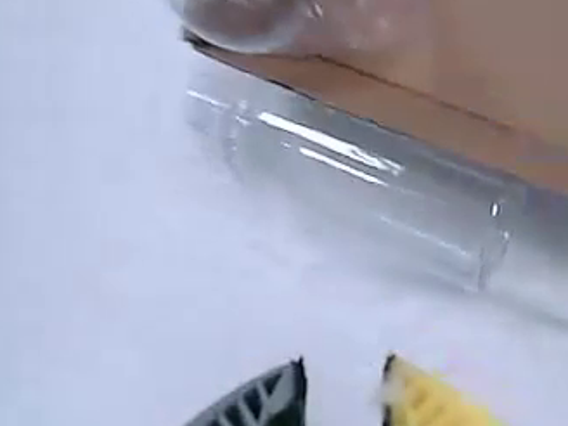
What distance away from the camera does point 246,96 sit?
0.926 feet

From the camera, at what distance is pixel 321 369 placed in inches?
11.33

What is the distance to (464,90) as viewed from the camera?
0.785 ft

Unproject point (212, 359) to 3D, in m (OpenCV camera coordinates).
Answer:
(-0.028, 0.057, 0.308)

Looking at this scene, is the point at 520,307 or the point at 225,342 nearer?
the point at 520,307

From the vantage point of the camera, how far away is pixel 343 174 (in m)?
0.271

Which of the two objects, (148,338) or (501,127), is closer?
(501,127)

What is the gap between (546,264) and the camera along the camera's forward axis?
0.805 feet

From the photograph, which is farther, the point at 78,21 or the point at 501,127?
the point at 78,21

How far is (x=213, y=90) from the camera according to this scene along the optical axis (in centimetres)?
28.8

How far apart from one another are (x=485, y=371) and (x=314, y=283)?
0.069m

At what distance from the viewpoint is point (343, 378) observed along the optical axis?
285mm

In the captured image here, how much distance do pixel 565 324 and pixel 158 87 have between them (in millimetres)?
168

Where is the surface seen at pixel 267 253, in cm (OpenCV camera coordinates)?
(-0.6, 1.5, 29.0)

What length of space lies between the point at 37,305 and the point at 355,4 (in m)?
0.189

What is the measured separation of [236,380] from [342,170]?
95 mm

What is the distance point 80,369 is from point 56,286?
3.6 cm

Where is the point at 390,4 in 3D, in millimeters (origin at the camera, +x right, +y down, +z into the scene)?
(33, -64, 243)

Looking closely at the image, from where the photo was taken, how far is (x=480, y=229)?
0.253 m

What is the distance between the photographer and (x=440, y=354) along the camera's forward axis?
0.266 m

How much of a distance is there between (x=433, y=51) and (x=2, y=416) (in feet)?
0.825
